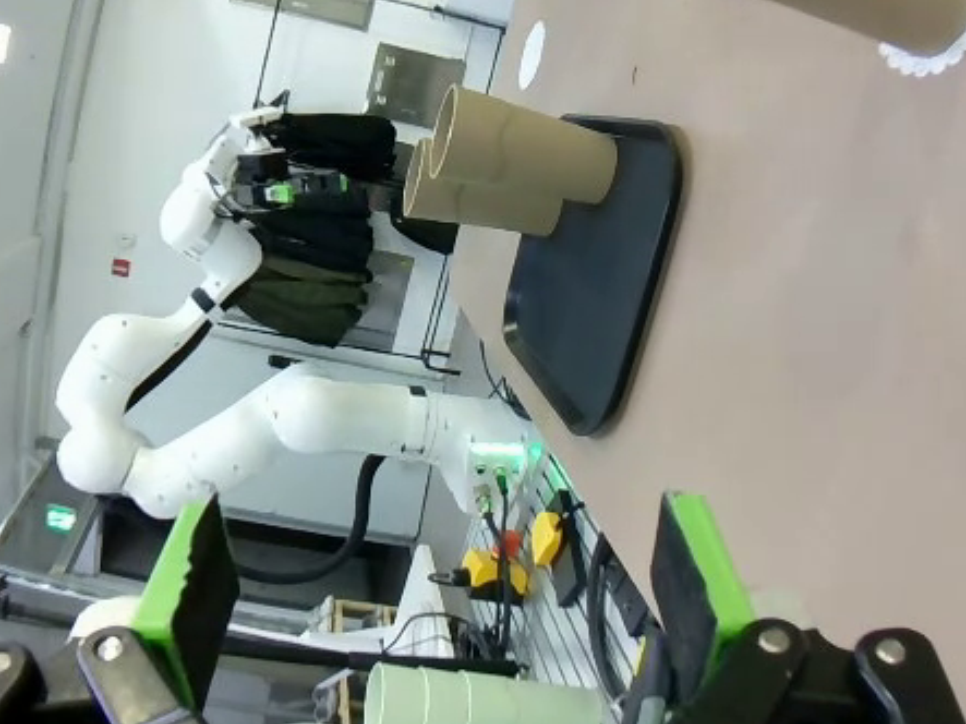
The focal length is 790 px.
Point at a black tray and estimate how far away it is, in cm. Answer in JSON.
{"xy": [585, 280], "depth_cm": 71.4}
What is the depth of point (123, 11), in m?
4.01
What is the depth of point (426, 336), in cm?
471.3
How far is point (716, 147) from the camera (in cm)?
52.7
